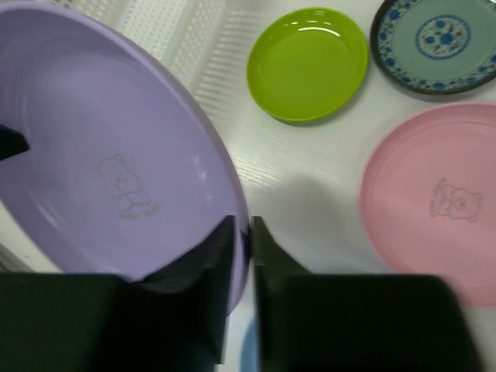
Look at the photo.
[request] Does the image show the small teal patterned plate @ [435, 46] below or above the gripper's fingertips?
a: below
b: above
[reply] b
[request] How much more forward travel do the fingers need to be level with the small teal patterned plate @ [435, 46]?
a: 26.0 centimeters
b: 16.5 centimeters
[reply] a
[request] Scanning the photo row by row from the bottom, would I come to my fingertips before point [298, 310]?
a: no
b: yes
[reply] a
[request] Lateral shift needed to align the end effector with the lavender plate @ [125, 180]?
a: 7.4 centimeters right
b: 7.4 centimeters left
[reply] b
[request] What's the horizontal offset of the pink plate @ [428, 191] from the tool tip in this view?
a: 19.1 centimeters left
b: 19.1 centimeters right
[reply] b
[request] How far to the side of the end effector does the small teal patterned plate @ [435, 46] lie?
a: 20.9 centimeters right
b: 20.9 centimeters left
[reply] a
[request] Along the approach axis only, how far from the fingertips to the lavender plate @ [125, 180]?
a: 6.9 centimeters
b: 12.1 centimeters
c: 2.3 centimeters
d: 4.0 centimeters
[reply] d
